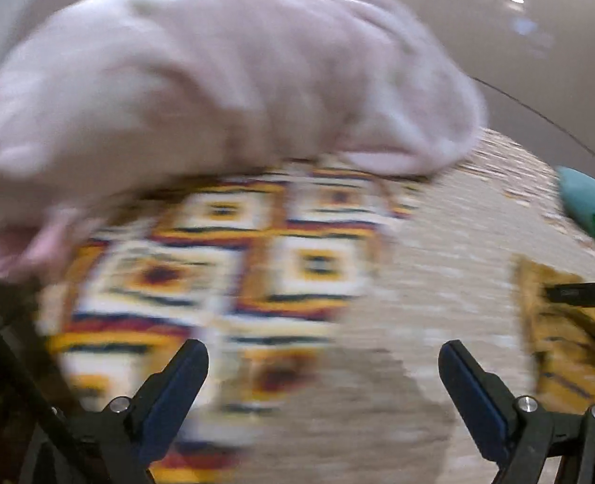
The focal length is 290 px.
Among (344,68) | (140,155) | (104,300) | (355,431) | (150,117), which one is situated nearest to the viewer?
(355,431)

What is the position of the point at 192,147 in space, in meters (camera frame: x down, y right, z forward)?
(-0.100, -0.112, 0.283)

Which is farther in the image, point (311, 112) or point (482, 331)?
point (311, 112)

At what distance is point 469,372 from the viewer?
75 millimetres

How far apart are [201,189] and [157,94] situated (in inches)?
5.76

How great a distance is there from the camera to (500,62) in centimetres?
134.1

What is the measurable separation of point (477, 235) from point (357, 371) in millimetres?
295

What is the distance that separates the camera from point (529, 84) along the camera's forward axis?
50.73 inches

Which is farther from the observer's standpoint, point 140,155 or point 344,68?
point 344,68

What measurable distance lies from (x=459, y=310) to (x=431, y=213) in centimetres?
16.7

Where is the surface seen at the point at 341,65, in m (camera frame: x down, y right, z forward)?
(-0.228, 0.051, 0.322)

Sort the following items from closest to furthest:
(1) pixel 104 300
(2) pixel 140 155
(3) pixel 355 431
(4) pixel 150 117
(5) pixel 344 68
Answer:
(3) pixel 355 431 → (1) pixel 104 300 → (4) pixel 150 117 → (2) pixel 140 155 → (5) pixel 344 68

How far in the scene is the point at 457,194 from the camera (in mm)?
446

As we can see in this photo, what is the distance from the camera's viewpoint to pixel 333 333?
0.671ft

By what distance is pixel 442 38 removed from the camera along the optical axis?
4.934ft

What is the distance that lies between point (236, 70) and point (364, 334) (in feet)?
0.884

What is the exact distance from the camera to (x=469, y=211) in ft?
1.343

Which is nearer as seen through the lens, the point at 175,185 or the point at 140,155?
the point at 140,155

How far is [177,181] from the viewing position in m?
0.329

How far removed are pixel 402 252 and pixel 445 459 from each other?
0.690 feet

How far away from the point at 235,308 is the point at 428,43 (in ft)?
1.785

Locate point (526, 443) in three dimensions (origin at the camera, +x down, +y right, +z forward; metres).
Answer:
(0.046, 0.052, 0.039)

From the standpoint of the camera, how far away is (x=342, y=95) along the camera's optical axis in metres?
0.361
